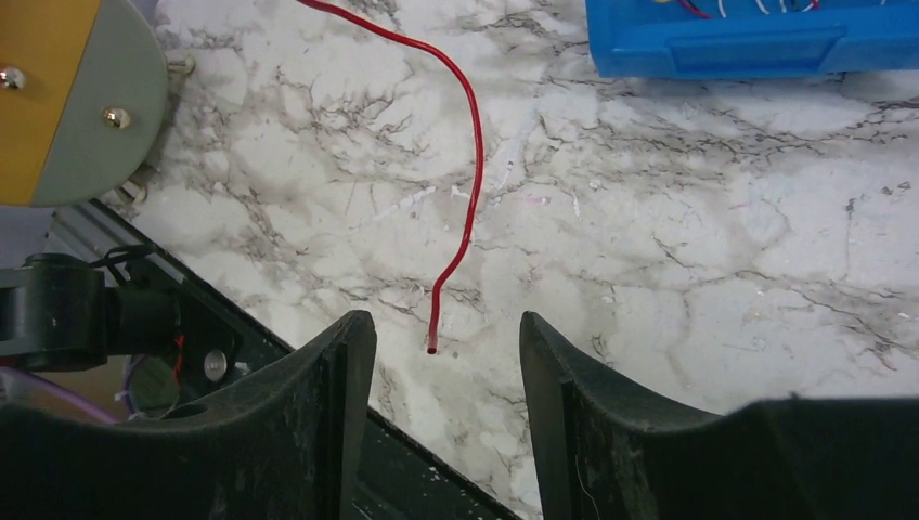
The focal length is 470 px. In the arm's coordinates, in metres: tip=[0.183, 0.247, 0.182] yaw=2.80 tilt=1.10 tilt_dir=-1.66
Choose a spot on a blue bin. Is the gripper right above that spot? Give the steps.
Blue bin: pixel (856, 35)
Going straight down, the gripper lands at: (575, 332)
Gap right in the picture ≈ 0.144 m
Gap up in the picture ≈ 0.124 m
Picture right, in the arm's axes = (cos(yaw), sin(yaw)) = (cos(2.80), sin(2.80)) = (-0.942, 0.335)
Picture up, in the arm's axes = (-sin(yaw), cos(yaw)) = (-0.335, -0.942)
Move = gap right · picture right + gap up · picture up = 0.144 · (-0.942, 0.335) + 0.124 · (-0.335, -0.942) = (-0.177, -0.069) m
Target = tip + move = (0.183, 0.247) + (-0.177, -0.069) = (0.006, 0.178) m
Distance to move = √((-0.177)² + (-0.069)²) = 0.190 m
Lined up (within 0.02 m)? 0.190 ≥ 0.02, so no
